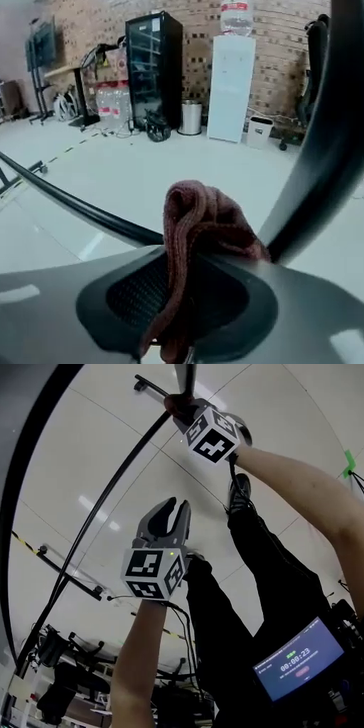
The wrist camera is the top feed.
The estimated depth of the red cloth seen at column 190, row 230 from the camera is 99 mm.
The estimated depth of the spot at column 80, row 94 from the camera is 1494 mm.
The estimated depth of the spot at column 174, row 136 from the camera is 1316 mm.
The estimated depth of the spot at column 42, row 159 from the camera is 1021 mm.
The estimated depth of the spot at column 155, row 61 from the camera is 979 mm.
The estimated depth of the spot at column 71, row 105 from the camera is 1866 mm.
